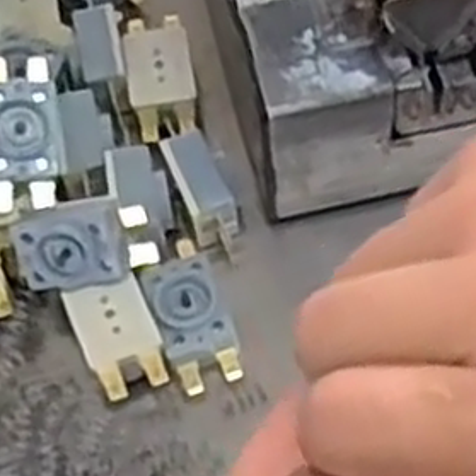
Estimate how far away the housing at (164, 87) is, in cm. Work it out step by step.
Edges: (137, 20), (157, 143)
Physical size ≈ 5.1 cm
Apparent size = √((157 − 137)² + (143 − 20)²) = 125 px
Focal length ≈ 1130 px
Distance from the camera = focal length × physical size ÷ apparent size = 1130 × 5.1 ÷ 125 = 46.1 cm
